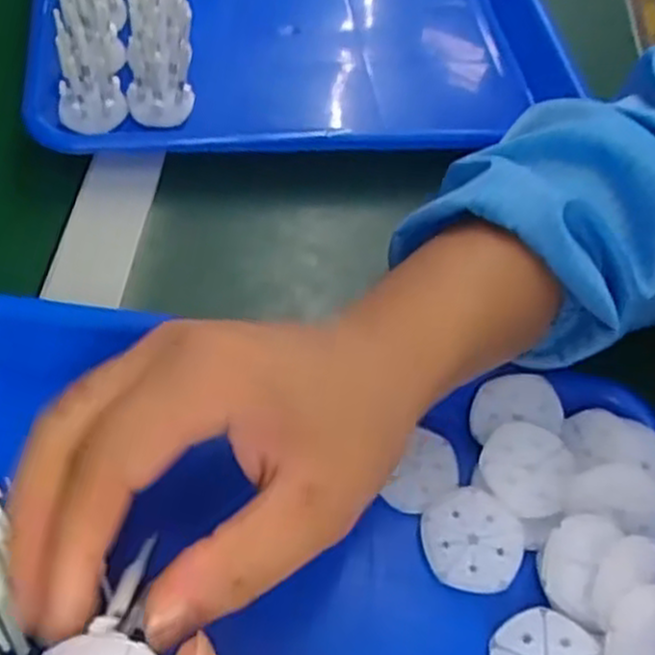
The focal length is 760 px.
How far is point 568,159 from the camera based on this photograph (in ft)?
1.141

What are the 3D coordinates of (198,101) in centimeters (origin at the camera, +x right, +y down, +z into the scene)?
(-7.7, -13.4, 43.5)

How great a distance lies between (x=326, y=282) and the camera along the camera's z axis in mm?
398

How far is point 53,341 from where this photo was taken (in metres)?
0.331

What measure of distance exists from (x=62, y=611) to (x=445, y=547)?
16.9 centimetres

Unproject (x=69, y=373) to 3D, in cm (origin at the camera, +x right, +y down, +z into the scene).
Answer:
(-11.5, 2.0, 33.0)

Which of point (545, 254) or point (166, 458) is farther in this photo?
point (545, 254)

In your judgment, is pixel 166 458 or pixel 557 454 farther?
pixel 557 454

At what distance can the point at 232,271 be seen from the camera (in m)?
0.391

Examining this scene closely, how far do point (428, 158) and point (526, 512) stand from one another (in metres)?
0.208

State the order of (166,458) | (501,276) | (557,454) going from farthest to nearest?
1. (557,454)
2. (501,276)
3. (166,458)

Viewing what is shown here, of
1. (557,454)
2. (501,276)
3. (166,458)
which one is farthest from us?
(557,454)

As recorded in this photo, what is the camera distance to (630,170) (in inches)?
13.44

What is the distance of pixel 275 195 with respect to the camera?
435 millimetres

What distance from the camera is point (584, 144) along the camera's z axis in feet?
1.140

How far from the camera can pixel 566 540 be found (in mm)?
322

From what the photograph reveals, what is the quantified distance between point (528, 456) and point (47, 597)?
21.0 centimetres

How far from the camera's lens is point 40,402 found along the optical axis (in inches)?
12.85

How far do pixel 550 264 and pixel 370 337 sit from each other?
9.2 cm

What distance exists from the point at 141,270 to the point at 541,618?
9.03 inches

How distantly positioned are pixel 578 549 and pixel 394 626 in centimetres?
7.9

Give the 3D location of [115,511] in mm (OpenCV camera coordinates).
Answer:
(-60, 51, 215)

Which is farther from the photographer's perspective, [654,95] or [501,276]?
[654,95]
